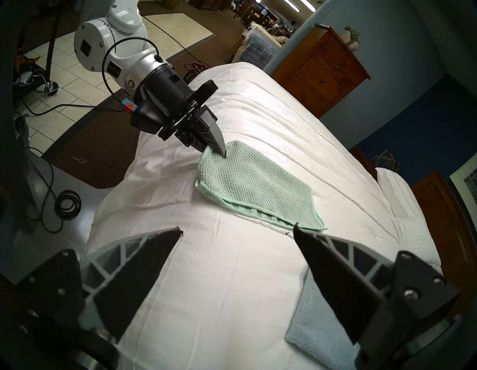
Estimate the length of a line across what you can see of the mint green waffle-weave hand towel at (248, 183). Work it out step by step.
True span ~ 26.5 cm
Endpoints: (201, 156), (324, 226)
Span in the image = sqrt((324 - 201)**2 + (226 - 156)**2) = 142 px
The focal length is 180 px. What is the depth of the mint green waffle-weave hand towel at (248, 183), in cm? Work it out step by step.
Depth = focal length * true span / span in the image = 180 * 26.5 / 142 = 33.6 cm
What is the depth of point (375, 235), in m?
0.604
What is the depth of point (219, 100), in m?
0.519
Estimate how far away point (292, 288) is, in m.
0.239
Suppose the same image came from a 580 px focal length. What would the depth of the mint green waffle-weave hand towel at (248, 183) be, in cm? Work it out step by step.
Depth = focal length * true span / span in the image = 580 * 26.5 / 142 = 108.2 cm
